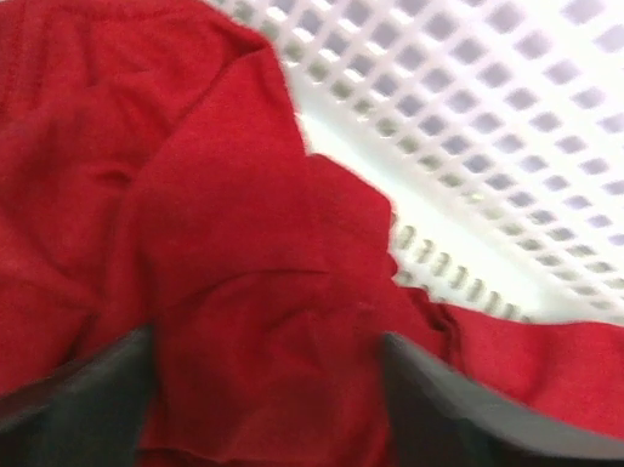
Q: The red cloth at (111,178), relative to the gripper: left side or right side?
A: left
Q: Advance the TCP 60 mm along its approach direction: would it remain short of the red cloth?
A: No
